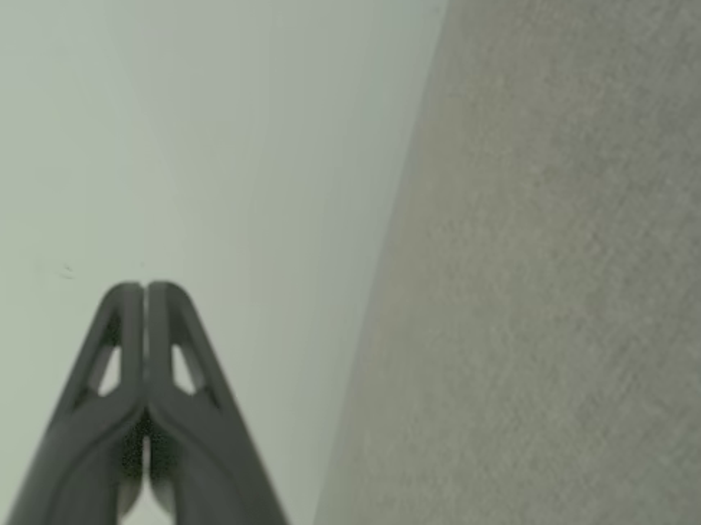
Now find how far point 550,299 is from point 108,140. (Unit: centimetres) No need to be exact. Reply in plain English.

The actual distance between point 108,140 and point 550,299 is close to 35 cm.

Who's farther from the camera here, point 108,140 or point 432,387? Reply in plain English.

Seen from the camera, of point 108,140 and point 432,387 the further one is point 108,140.

Which is nearer in depth, point 672,331 or point 94,187? Reply in plain English.

Of point 672,331 and point 94,187, the camera is closer to point 672,331.

What is the distance between the camera and point 259,121? (Unit: centimetres) No need to be exact. Reply in plain English.

The distance from the camera to point 259,121 comes out to 52 cm.

How distant is point 259,121 from point 177,64? (Unit: centimetres) No need to be exact. Reply in plain English.

Point 177,64 and point 259,121 are 8 cm apart.

what depth is point 177,64 at
(Unit: centimetres) No need to be exact. Reply in plain English.

Looking through the camera, point 177,64 is about 48 cm away.

Depth of point 550,299 from the viewer? (Unit: centimetres) No need to be exact. Reply in plain English.

From the viewpoint of this photo, point 550,299 is 26 cm away.

